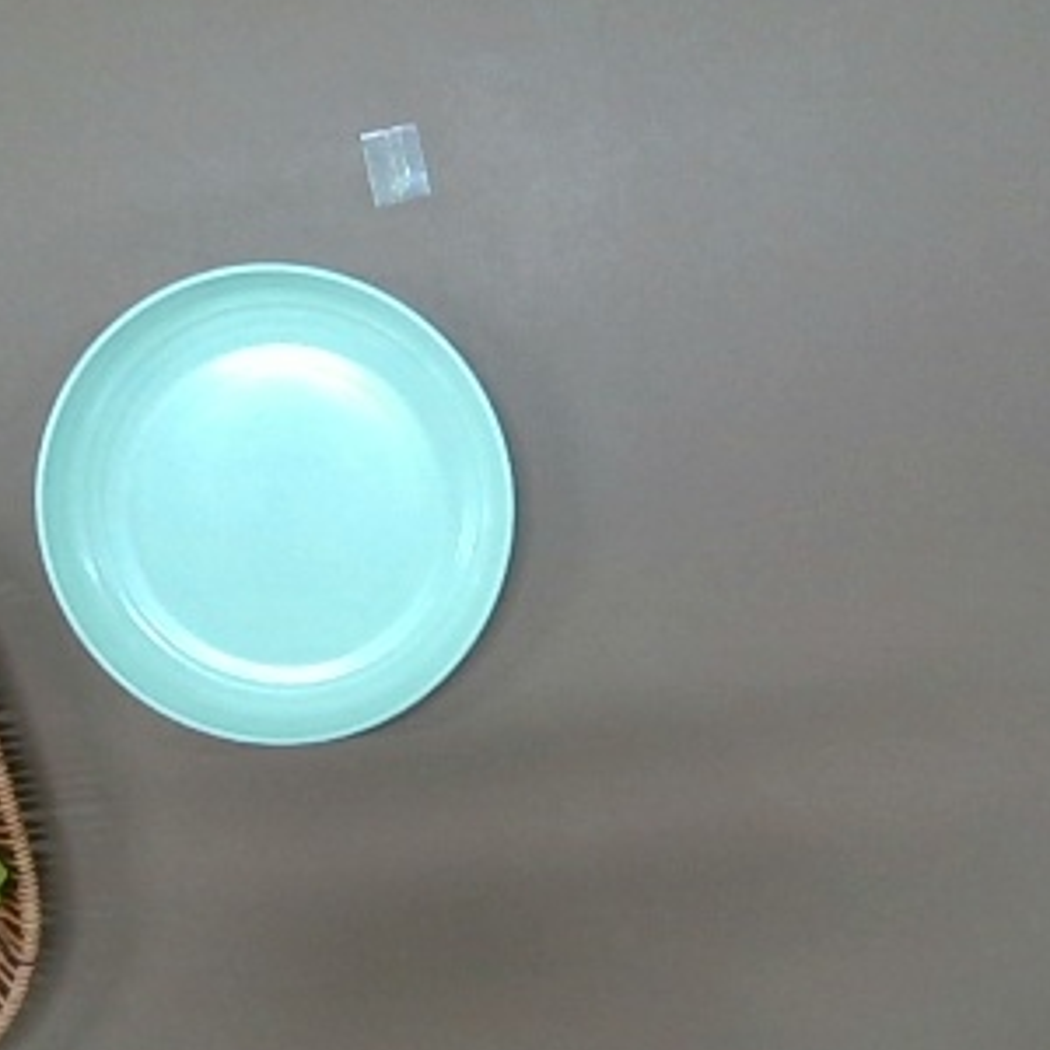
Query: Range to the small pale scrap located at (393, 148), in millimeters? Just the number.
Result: 559
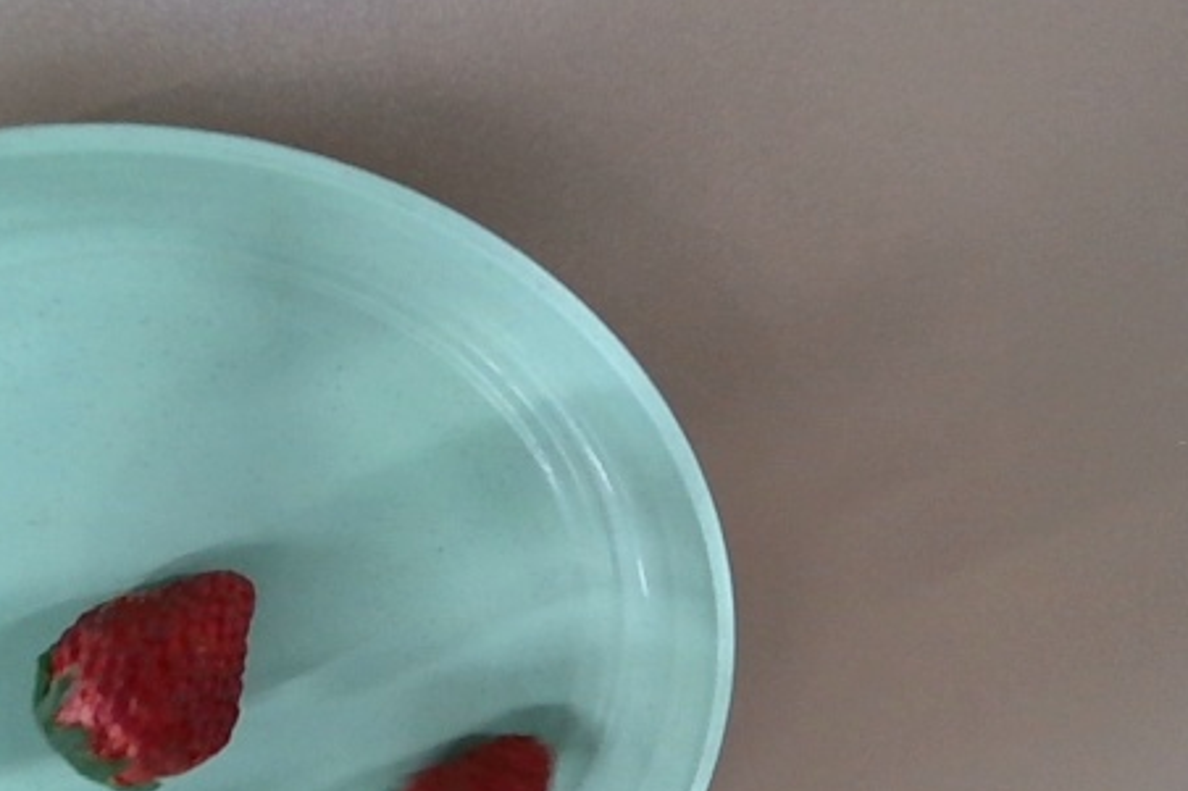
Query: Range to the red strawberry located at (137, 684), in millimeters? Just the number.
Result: 159
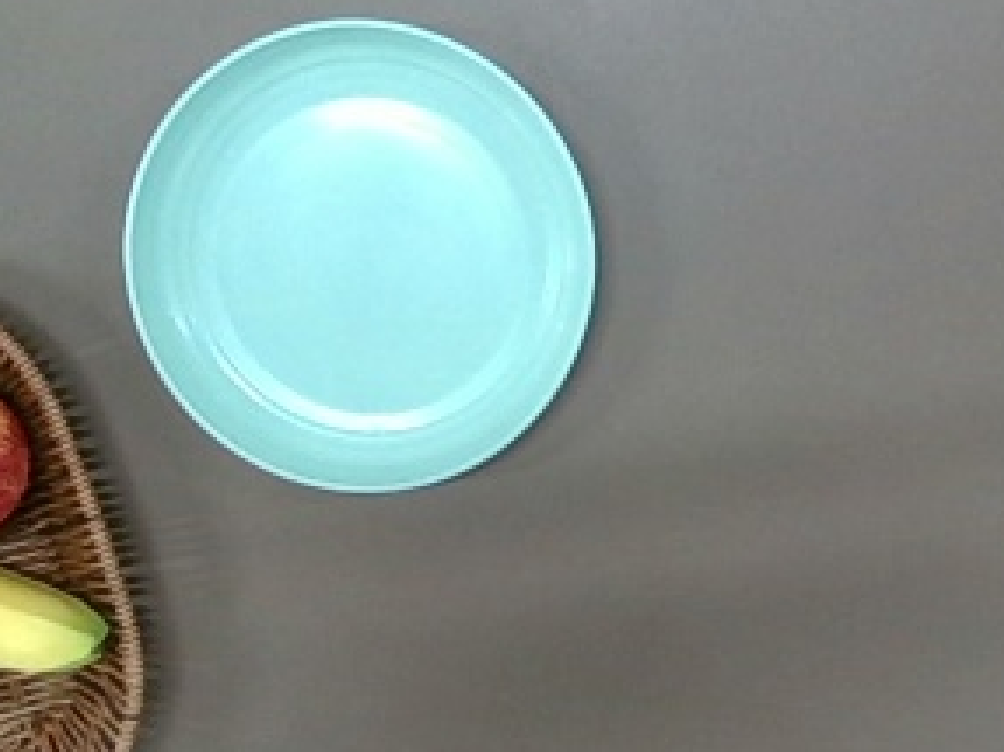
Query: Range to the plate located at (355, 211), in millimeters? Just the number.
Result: 581
